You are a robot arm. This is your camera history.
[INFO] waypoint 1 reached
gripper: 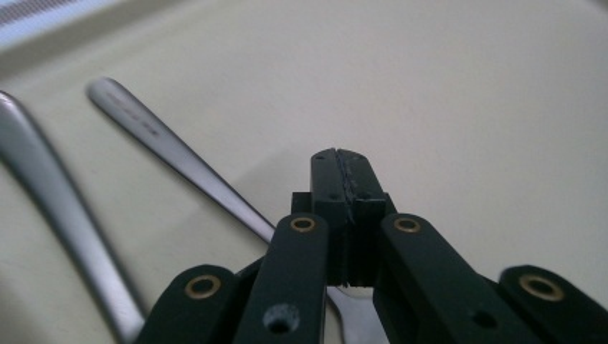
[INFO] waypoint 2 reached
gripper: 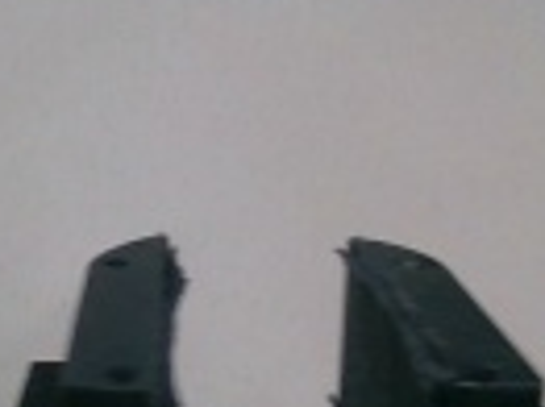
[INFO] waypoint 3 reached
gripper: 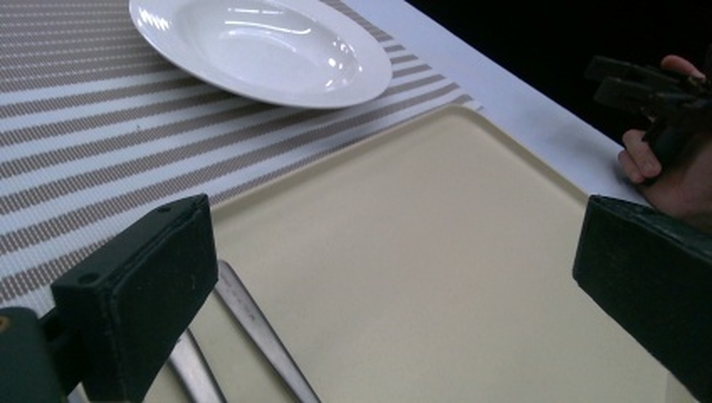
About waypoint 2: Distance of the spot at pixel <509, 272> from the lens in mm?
193 millimeters

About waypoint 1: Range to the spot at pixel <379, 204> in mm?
80 millimeters

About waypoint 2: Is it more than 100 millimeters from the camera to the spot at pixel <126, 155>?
yes

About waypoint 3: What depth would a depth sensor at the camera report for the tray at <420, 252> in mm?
236 millimeters

